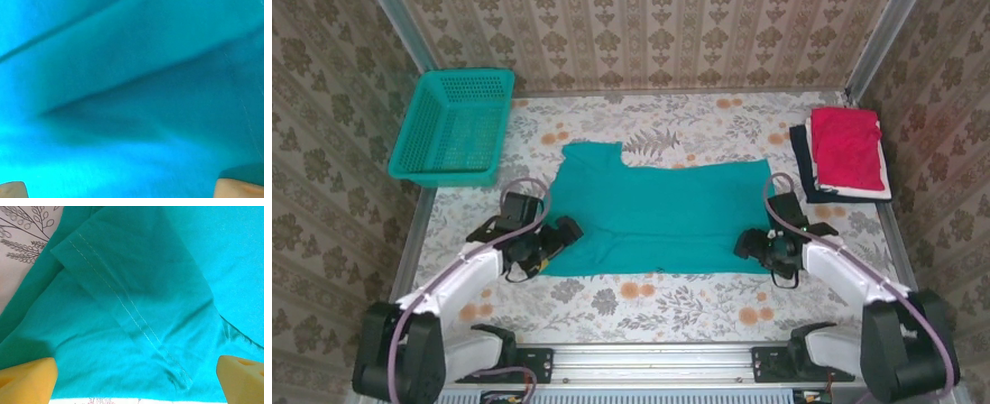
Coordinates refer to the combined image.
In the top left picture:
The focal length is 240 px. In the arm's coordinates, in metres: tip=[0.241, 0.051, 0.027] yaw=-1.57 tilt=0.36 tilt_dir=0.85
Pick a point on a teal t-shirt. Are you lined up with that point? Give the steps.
Teal t-shirt: at (116, 74)
Where the gripper would land: (129, 172)
Offset right in the image ≈ -0.005 m
Offset up in the image ≈ 0.043 m
Image right, in the arm's axes = (cos(yaw), sin(yaw)) = (cos(-1.57), sin(-1.57)) = (0.001, -1.000)
Image up, in the arm's axes = (-sin(yaw), cos(yaw)) = (1.000, 0.001)
Move = offset right * image right + offset up * image up = -0.005 * (0.001, -1.000) + 0.043 * (1.000, 0.001) = (0.043, 0.005) m
Goal = tip + move = (0.241, 0.051) + (0.043, 0.005) = (0.284, 0.056) m
Length of the move = sqrt(0.043^2 + 0.005^2) = 0.043 m
Lined up (within 0.02 m)? 0.043 >= 0.02, so no
